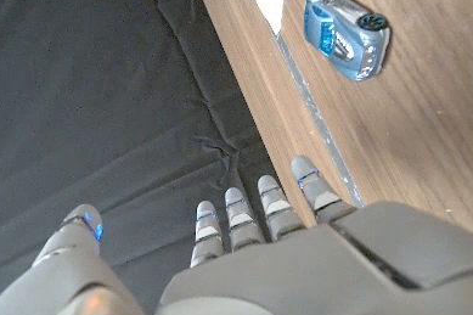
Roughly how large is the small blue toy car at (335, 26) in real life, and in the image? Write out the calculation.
True span ≈ 6.4 cm
Edge pixels: (305, 6), (385, 60)
Span in pixels = √((385 − 305)² + (60 − 6)²) = 97 px
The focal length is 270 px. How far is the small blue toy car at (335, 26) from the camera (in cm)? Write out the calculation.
Distance = focal length × true span / span in pixels = 270 × 6.4 / 97 = 17.8 cm
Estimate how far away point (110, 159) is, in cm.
56.6
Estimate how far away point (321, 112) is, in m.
0.298
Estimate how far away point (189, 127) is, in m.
0.545
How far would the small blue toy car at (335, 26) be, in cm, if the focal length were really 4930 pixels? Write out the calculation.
Distance = focal length × true span / span in pixels = 4930 × 6.4 / 97 = 325.3 cm
